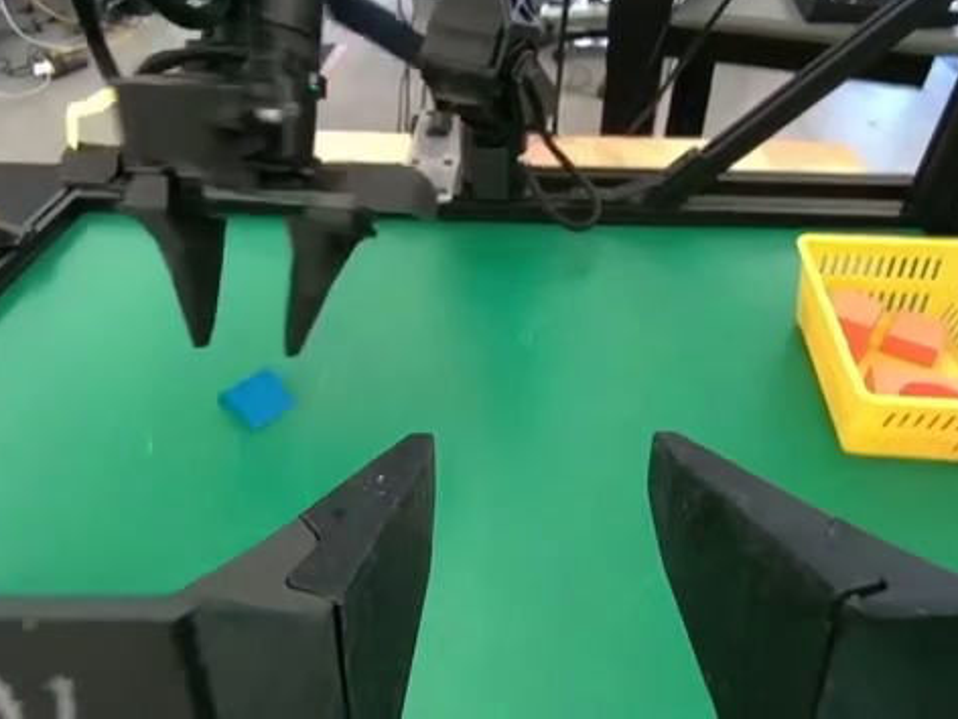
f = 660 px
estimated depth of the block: 40 cm
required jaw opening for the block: 4 cm
